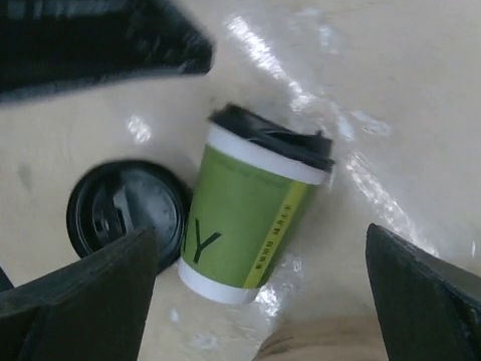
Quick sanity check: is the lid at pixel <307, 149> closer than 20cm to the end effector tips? yes
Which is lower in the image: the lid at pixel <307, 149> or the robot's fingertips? the robot's fingertips
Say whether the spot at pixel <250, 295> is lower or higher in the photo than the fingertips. lower
